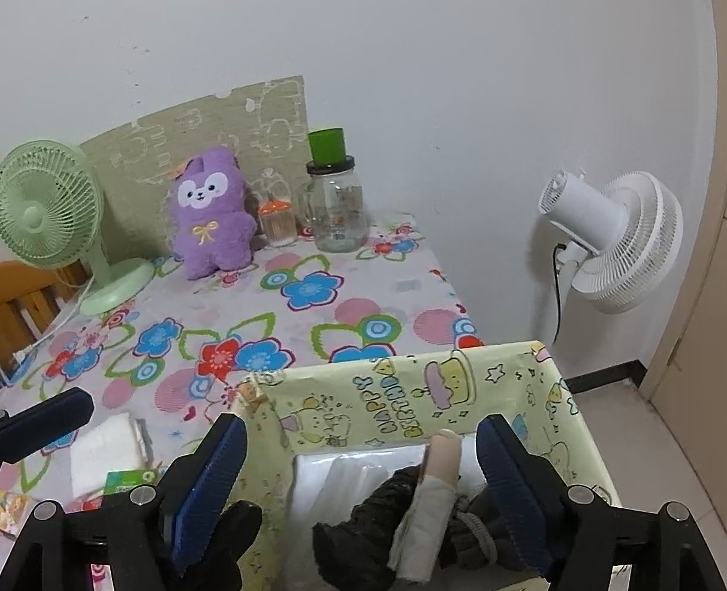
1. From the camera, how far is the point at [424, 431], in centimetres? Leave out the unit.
24.7
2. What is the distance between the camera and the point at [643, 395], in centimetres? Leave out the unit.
104.8
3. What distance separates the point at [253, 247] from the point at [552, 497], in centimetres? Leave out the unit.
62.8
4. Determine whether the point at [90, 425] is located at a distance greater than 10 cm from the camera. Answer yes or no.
yes
